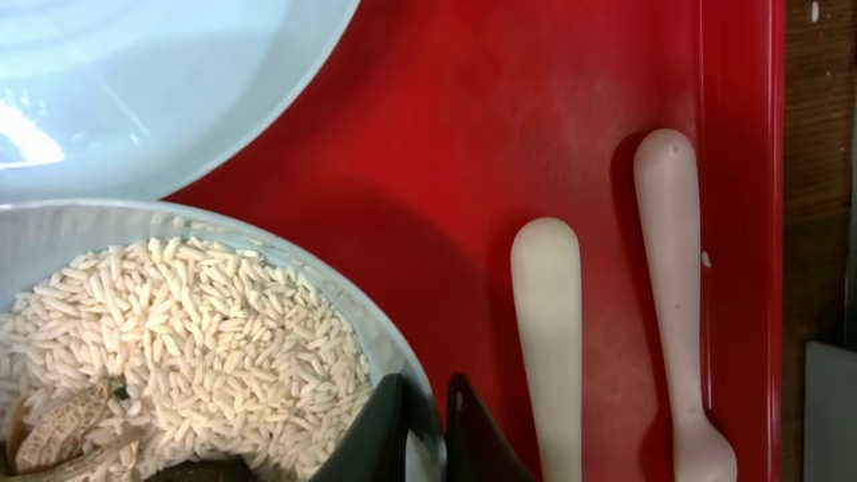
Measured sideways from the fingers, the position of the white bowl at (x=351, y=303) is 20 millimeters left.
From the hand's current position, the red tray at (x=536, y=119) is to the right.
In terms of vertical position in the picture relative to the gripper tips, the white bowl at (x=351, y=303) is further up.
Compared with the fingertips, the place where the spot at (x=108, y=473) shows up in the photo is lower.
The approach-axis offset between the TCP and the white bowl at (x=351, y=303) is 28 millimeters.
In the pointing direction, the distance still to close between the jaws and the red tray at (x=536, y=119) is 61 millimeters.
